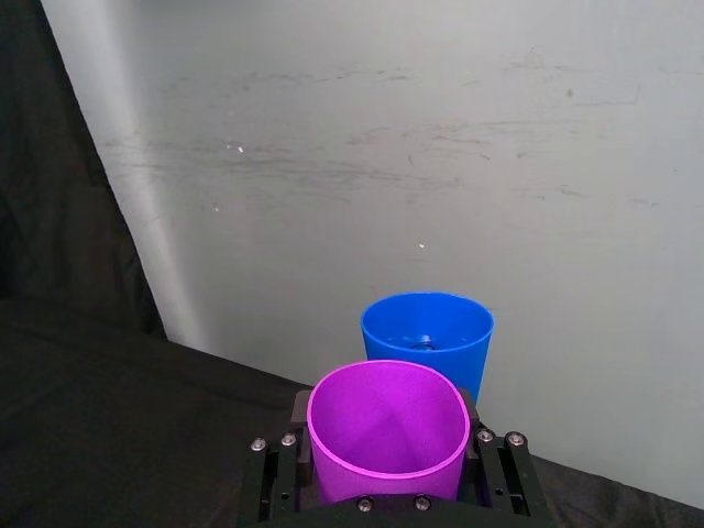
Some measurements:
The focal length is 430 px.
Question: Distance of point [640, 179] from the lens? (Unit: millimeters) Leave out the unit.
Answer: 487

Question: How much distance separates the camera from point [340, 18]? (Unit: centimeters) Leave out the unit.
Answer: 56.9

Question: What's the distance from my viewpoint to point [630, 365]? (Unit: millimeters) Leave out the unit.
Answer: 579

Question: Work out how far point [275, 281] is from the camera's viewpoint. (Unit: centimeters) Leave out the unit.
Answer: 82.4

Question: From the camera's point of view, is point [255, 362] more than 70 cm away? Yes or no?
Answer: yes

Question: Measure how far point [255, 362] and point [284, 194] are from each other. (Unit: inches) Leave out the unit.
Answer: 16.8

